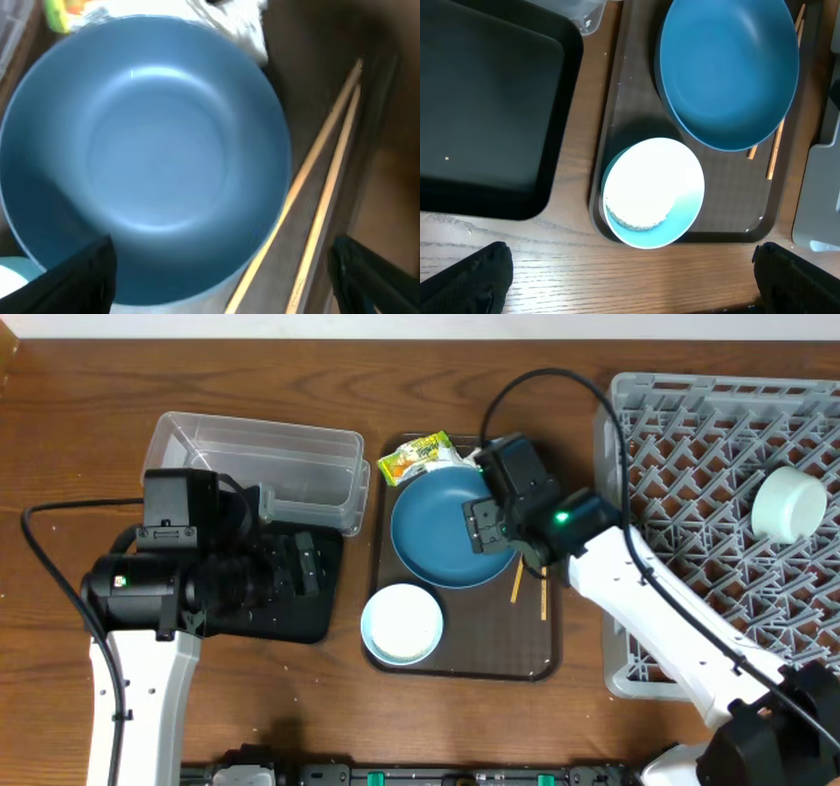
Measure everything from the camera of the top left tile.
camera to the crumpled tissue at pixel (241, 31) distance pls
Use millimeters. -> 221mm.
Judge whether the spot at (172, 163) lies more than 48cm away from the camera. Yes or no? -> No.
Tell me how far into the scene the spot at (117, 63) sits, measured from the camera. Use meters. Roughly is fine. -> 0.23m.
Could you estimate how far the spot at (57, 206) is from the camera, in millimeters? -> 223mm.
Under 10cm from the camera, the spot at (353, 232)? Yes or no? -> No.
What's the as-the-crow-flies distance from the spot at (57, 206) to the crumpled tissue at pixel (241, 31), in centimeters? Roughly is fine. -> 20cm.
